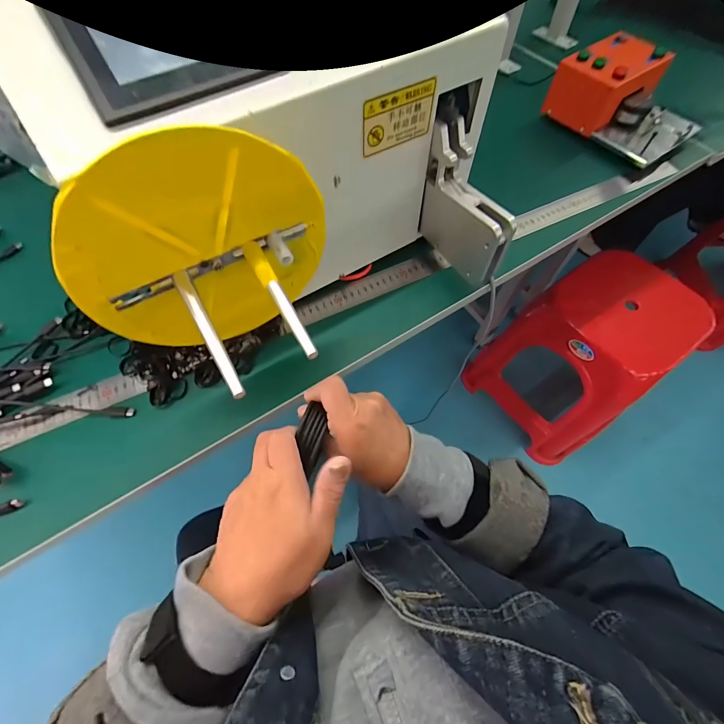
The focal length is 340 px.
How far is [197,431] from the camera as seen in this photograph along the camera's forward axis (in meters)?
0.406

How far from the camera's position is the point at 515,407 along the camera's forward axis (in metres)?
1.066

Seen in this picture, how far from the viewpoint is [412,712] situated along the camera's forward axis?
166 mm

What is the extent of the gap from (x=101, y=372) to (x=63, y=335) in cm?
8.2

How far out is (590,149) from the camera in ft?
1.969

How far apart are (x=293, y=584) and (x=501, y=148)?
81.9 cm

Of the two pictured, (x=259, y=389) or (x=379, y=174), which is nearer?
(x=379, y=174)

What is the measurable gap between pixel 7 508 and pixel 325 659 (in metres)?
0.357

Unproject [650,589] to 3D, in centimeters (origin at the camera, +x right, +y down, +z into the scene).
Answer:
(19.1, 15.0, 22.7)

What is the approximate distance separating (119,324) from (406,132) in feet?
1.038

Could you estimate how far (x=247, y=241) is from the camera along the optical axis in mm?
280

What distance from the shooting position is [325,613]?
26.3cm

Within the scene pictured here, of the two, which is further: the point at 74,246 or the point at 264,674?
the point at 74,246

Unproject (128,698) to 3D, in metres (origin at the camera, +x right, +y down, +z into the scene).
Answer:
(-0.122, 0.176, 0.180)

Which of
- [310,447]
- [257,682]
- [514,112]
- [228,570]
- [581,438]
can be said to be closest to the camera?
[257,682]

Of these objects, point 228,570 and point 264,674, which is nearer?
point 264,674

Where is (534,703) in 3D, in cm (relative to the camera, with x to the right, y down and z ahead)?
(6.5, 12.9, 13.0)

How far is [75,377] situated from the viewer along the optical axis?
41.5cm

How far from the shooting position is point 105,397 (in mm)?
407

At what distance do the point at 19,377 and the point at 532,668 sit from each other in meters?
0.558

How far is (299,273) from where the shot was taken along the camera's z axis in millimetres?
339

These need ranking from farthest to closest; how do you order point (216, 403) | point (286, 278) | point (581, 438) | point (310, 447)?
point (581, 438) > point (216, 403) > point (286, 278) > point (310, 447)

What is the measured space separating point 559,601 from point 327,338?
0.340m
